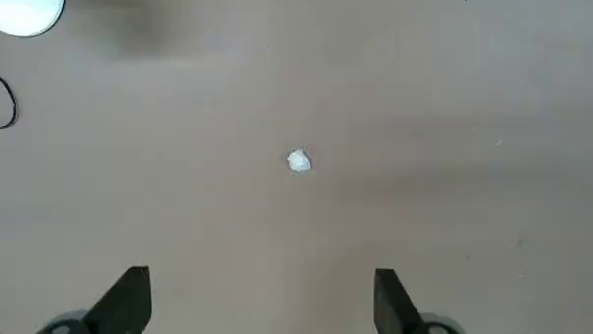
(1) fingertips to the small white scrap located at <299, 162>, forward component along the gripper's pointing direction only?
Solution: 44.4 centimetres
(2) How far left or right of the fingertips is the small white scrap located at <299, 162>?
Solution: right 2.3 centimetres
